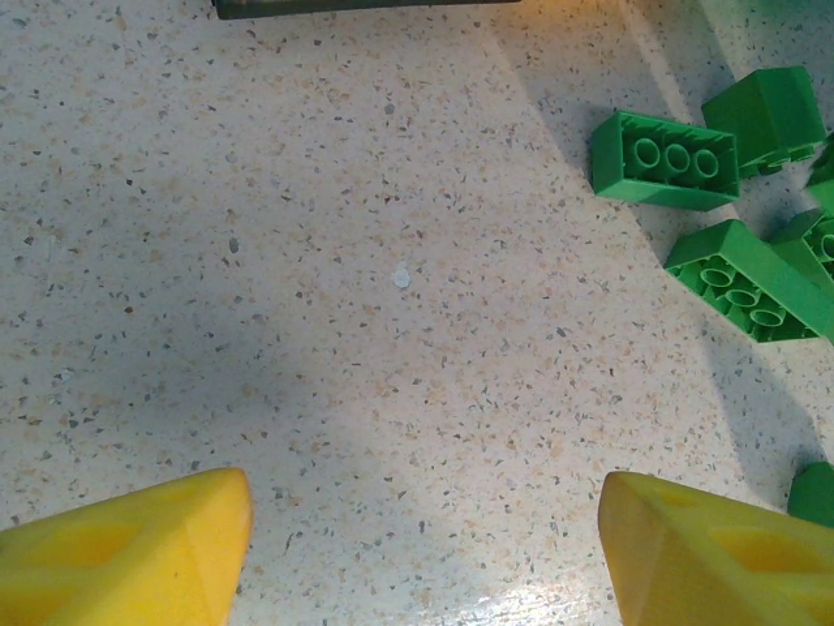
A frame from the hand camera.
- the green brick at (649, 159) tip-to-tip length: 7 cm
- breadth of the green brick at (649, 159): 4 cm
